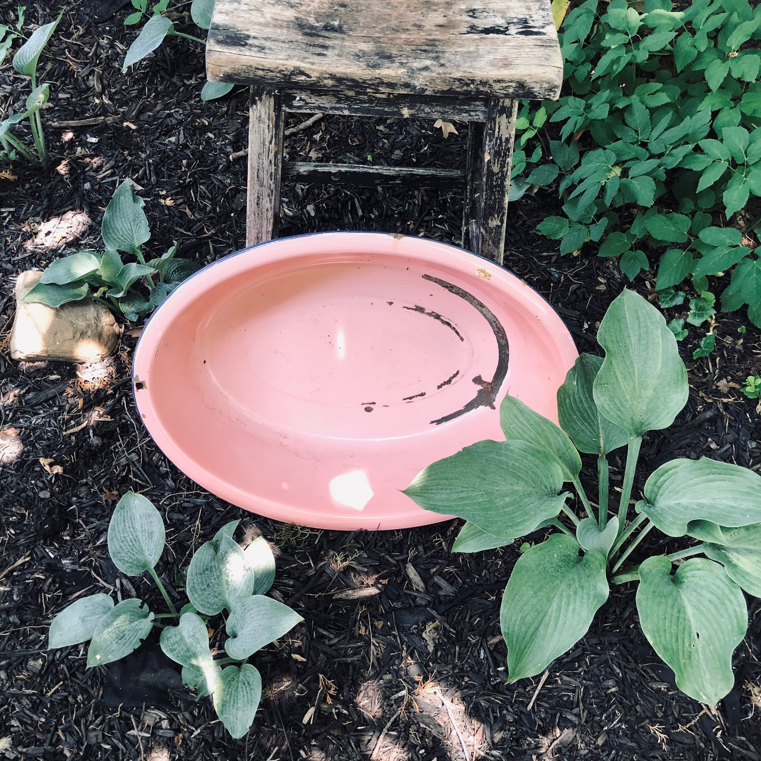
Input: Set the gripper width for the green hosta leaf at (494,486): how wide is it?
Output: 10 centimeters
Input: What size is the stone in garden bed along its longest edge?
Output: 15 centimeters
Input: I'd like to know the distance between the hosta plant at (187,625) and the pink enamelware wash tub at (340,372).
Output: 39 centimeters
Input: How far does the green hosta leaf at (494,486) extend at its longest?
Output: 18 centimeters
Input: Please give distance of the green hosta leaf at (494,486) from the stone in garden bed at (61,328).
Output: 64 centimeters
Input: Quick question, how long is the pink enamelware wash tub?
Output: 58 centimeters
